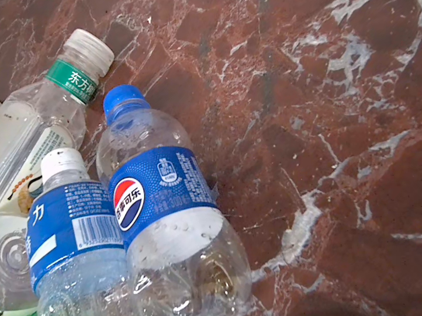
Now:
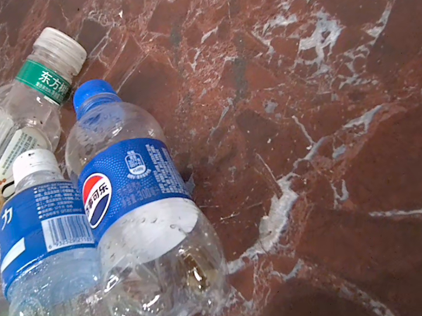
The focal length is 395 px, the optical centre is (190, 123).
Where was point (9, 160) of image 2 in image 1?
[37, 156]
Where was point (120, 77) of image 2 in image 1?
[147, 82]
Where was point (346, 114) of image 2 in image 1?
[372, 136]
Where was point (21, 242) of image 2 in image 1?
[52, 238]
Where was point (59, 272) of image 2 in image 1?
[88, 270]
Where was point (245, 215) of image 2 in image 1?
[268, 226]
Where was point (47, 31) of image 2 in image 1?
[78, 33]
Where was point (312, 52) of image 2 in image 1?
[341, 74]
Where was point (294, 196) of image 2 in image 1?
[318, 212]
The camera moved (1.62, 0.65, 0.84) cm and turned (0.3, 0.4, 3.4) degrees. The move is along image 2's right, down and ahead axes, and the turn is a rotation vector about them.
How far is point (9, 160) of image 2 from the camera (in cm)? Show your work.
Match in image 1: (37, 156)
Lens distortion: small
Without the rotation = (37, 156) rotated by (-0.3, -0.4, -3.4) degrees = (36, 167)
Parallax in x = 36 - 9 = 27 px
Pixels from centre = 36 - 190 = -154 px
Depth = (focal length × move right - pixels from centre × move ahead) / parallax = (395 × 1.62 - (-154) × 0.84) / 27 = (639.9 - (-129.36)) / 27 = 769.26 / 27 = 28.5 cm
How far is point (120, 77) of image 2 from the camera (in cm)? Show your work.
Match in image 1: (147, 82)
Lens distortion: small
Without the rotation = (147, 82) rotated by (-0.3, -0.4, -3.4) degrees = (142, 87)
Parallax in x = 142 - 120 = 22 px
Pixels from centre = 142 - 190 = -48 px
Depth = (focal length × move right - pixels from centre × move ahead) / parallax = (395 × 1.62 - (-48) × 0.84) / 22 = (639.9 - (-40.32)) / 22 = 680.22 / 22 = 30.9 cm
